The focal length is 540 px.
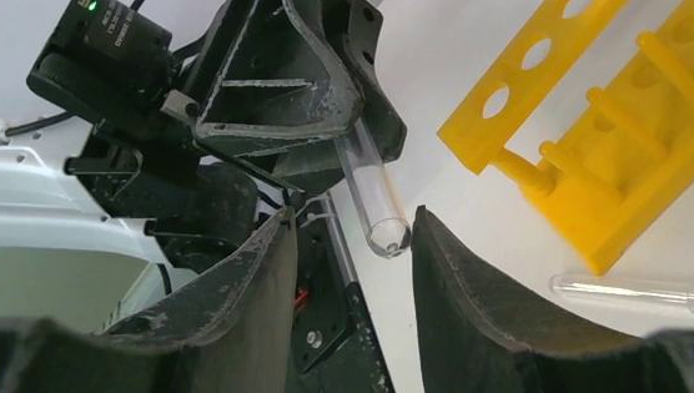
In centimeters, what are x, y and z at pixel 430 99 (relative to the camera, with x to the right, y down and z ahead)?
(7.4, -8.7, 47.3)

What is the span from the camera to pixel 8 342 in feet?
0.112

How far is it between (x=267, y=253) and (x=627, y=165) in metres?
0.248

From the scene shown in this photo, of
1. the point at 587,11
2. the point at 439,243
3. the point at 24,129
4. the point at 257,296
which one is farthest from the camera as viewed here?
the point at 24,129

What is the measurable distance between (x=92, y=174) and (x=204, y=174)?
98 mm

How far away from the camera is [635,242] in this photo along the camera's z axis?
28.2 centimetres

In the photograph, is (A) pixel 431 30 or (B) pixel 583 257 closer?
(B) pixel 583 257

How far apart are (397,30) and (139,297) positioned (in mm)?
597

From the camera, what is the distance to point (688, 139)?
26.6 centimetres

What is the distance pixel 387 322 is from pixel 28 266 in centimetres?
62.4

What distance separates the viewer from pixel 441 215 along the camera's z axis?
40.7 cm

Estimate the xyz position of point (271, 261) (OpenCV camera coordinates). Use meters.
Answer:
(-0.014, 0.012, 0.105)

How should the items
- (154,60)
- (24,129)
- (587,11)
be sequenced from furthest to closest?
(24,129) > (154,60) > (587,11)

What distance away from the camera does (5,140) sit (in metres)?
0.360

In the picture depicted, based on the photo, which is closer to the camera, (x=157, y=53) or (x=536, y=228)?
(x=157, y=53)

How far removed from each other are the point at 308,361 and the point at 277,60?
0.979 ft

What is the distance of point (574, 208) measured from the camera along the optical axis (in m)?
0.303

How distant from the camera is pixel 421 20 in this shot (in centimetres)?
53.7

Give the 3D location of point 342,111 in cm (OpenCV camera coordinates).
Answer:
(-0.1, -2.7, 17.0)

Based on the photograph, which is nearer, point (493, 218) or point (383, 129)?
point (383, 129)

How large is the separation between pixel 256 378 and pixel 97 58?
23.9 cm

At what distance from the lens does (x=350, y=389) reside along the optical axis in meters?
0.409

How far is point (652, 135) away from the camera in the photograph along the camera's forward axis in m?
0.266
